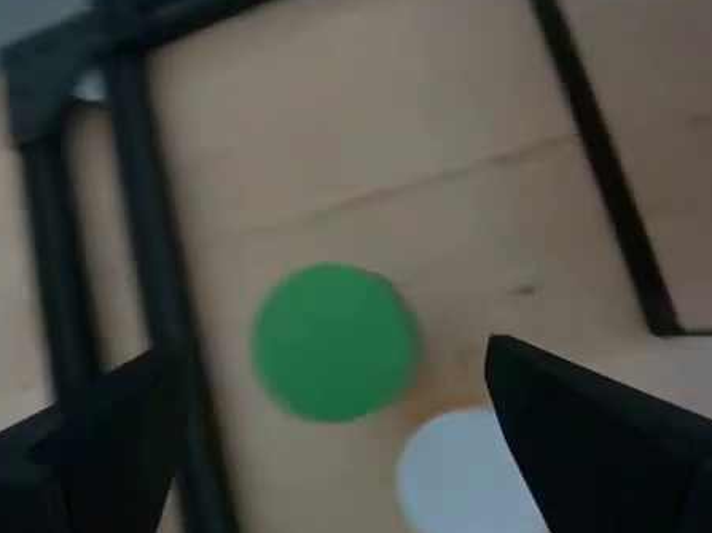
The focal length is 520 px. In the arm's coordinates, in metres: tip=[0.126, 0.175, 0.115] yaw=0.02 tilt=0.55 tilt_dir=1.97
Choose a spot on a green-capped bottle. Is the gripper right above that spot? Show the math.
Green-capped bottle: pixel (336, 342)
Where the gripper would land: (359, 360)
Error right in the picture ~ -0.006 m
Error up in the picture ~ 0.004 m
Picture right, in the arm's axes = (cos(yaw), sin(yaw)) = (cos(0.02), sin(0.02)) = (1.000, 0.020)
Picture up, in the arm's axes = (-sin(yaw), cos(yaw)) = (-0.020, 1.000)
Move = error right * picture right + error up * picture up = -0.006 * (1.000, 0.020) + 0.004 * (-0.020, 1.000) = (-0.006, 0.004) m
Target = tip + move = (0.126, 0.175) + (-0.006, 0.004) = (0.120, 0.179) m
Length of the move = sqrt((-0.006)**2 + 0.004**2) = 0.007 m
Lined up (within 0.02 m)? 0.007 < 0.02, so yes
